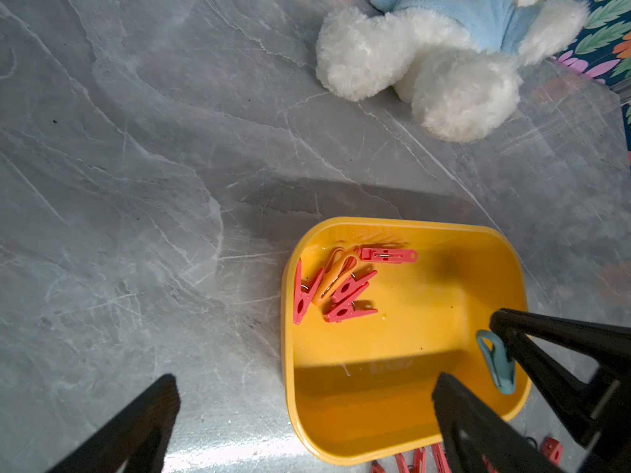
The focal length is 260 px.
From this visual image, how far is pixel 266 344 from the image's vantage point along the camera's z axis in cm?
23.4

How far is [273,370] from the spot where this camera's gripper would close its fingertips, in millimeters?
155

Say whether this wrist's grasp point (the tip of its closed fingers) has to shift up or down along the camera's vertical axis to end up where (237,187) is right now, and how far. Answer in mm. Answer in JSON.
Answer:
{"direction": "up", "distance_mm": 94}

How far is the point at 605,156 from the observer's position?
1.605 feet

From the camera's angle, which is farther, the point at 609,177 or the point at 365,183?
the point at 609,177

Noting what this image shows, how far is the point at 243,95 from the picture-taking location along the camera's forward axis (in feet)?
0.859

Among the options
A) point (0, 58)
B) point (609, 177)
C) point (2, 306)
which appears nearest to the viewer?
point (2, 306)

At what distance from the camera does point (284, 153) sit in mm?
268

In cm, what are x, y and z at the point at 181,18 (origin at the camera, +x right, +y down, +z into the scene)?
(-12.9, -19.6, 25.1)

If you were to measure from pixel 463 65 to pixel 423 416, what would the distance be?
26.7cm

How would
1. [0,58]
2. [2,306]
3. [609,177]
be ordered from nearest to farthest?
[2,306]
[0,58]
[609,177]

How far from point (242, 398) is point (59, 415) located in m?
0.124

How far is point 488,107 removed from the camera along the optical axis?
20.0 cm

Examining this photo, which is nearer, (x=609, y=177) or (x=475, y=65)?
(x=475, y=65)

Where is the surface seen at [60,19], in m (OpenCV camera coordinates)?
(-0.212, -0.169, 0.216)

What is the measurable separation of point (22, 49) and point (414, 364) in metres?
0.431

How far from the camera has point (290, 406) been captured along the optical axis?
16.9 centimetres

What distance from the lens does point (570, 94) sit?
47.7cm

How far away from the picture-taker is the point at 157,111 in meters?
0.232

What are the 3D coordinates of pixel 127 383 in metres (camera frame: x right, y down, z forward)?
(-0.141, 0.104, 0.196)

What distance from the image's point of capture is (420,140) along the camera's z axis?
33.5cm

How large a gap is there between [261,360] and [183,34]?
0.961 feet

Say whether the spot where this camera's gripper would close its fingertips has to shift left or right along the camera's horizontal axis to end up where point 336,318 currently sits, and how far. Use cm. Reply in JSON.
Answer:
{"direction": "right", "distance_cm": 2.1}

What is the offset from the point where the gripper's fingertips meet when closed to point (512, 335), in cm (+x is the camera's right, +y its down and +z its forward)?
(13.2, 1.1, 8.2)

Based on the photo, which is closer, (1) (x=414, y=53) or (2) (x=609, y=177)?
(1) (x=414, y=53)

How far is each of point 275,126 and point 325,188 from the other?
77mm

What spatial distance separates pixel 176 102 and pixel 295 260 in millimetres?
178
